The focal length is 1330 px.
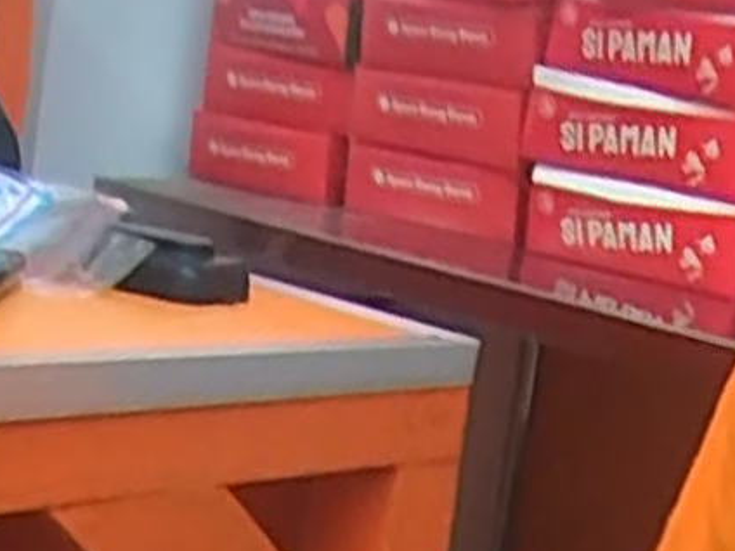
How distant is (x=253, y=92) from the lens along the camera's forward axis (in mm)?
1316

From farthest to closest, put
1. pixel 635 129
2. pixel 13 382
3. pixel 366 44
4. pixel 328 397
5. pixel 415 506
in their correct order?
pixel 366 44 > pixel 635 129 > pixel 415 506 > pixel 328 397 > pixel 13 382

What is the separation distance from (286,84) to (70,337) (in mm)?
767

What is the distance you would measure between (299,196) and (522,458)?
0.528 meters

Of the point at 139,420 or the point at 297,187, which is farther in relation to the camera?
the point at 297,187

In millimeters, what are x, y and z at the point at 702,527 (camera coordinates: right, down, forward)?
(84, 63, 347)

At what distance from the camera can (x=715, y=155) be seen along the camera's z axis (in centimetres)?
96.8

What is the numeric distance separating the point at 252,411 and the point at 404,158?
2.257 feet

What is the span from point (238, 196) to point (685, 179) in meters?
0.456

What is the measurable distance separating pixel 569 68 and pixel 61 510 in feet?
2.246

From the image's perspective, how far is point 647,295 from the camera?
0.985m

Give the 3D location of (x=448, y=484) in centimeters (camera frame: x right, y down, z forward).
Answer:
(3.6, 9.4, 60.8)

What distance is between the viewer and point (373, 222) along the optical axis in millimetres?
1148

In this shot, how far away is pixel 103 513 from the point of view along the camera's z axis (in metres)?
0.477

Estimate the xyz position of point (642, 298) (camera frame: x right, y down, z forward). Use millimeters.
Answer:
(198, 16, 987)

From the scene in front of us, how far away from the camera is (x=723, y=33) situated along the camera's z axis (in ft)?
3.116

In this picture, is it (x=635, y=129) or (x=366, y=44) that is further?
(x=366, y=44)

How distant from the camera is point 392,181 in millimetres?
1173

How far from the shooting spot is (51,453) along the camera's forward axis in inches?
17.76

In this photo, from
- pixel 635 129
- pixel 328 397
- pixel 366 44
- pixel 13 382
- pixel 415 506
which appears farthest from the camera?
pixel 366 44

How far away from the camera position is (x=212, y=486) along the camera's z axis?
0.513m

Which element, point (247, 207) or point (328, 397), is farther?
point (247, 207)

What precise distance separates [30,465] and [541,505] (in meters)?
1.257
